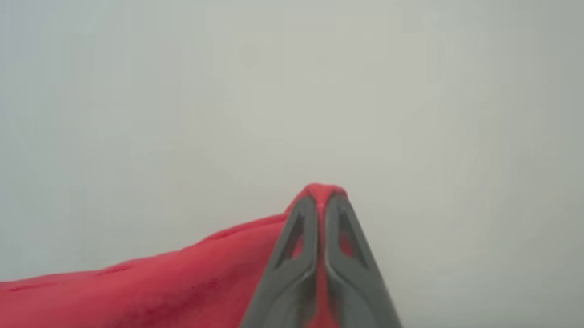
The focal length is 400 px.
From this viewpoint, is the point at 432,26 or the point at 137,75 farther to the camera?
the point at 137,75

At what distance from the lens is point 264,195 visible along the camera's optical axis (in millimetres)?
599

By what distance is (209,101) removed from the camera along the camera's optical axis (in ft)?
1.919

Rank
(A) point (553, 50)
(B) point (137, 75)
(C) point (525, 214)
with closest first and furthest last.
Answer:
(A) point (553, 50) < (C) point (525, 214) < (B) point (137, 75)

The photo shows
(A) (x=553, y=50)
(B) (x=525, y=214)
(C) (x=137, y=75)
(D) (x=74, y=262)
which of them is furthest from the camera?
(D) (x=74, y=262)

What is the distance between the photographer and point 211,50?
567mm

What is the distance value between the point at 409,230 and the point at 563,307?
0.268m

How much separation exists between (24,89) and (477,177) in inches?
26.98

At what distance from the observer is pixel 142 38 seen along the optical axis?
1.918 ft

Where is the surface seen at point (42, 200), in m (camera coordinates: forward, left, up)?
(0.681, 0.405, -0.061)

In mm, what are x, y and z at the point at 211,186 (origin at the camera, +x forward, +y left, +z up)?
(614, 121, -34)

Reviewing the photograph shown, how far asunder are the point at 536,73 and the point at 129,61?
0.553 metres

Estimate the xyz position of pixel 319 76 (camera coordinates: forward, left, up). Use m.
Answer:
(0.545, -0.039, 0.119)

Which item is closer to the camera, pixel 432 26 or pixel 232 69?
pixel 432 26

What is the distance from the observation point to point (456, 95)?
51.1 centimetres

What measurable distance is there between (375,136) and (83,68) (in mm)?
434

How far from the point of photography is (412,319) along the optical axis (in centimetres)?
59.1

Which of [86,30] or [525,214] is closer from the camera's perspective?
[525,214]

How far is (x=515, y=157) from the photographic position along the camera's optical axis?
0.511 metres

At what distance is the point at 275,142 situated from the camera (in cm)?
57.8

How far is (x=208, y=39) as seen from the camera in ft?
1.853

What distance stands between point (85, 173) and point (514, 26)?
2.140ft

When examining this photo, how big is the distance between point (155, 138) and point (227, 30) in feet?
0.631
